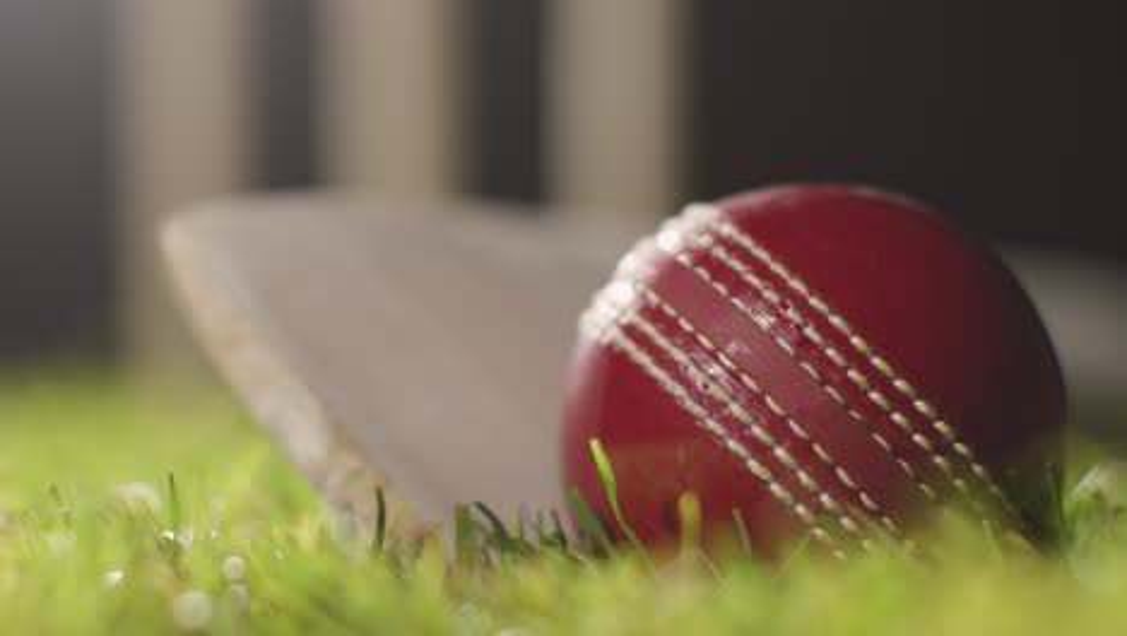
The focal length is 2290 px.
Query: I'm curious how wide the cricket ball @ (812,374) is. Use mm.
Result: About 71 millimetres.
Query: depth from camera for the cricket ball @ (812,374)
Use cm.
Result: I'd estimate 32.7 centimetres.
